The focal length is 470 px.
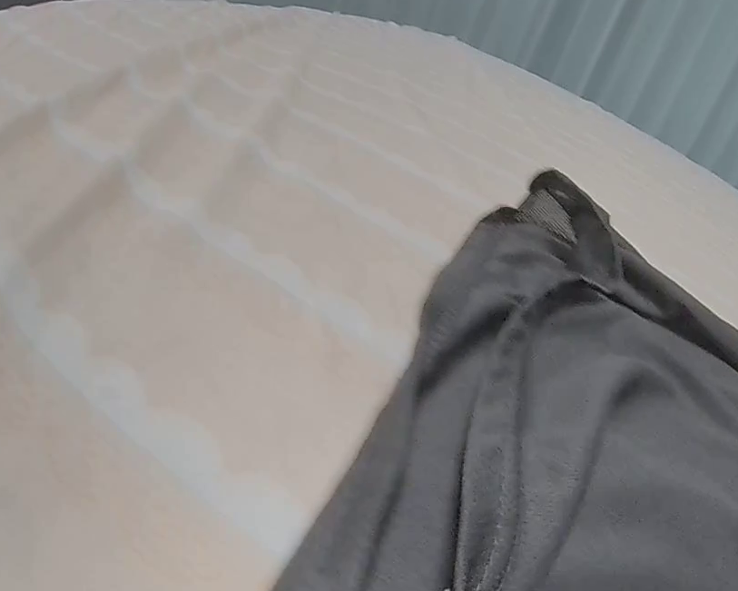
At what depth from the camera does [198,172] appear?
8.98 inches

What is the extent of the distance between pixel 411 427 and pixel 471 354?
4.0 cm

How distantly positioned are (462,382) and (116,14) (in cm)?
57.4

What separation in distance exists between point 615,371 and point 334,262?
0.386 feet

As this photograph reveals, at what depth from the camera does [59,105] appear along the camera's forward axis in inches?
10.15

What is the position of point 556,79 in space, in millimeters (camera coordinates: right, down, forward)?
(571, -708, 1385)

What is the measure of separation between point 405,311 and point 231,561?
10.9 centimetres

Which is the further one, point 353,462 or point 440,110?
point 440,110

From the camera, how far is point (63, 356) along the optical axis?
12.8 centimetres

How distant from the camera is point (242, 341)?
14.9cm

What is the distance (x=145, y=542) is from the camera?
9.3 cm

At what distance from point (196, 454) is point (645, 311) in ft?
0.656

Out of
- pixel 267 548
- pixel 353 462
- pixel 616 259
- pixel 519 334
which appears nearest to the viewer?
pixel 267 548

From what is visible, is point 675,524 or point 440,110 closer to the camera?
point 675,524

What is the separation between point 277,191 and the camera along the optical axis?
23.1 cm

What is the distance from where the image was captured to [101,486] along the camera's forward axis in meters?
0.101

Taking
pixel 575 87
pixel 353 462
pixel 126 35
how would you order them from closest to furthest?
pixel 353 462
pixel 126 35
pixel 575 87

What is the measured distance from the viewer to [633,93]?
4.130ft

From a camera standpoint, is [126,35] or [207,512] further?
[126,35]

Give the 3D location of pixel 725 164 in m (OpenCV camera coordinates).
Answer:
(1.037, -0.431, 1.155)

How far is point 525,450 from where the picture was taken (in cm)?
12.6

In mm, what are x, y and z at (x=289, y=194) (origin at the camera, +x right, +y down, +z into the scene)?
(-39, -49, 232)

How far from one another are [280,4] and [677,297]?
215.4 cm
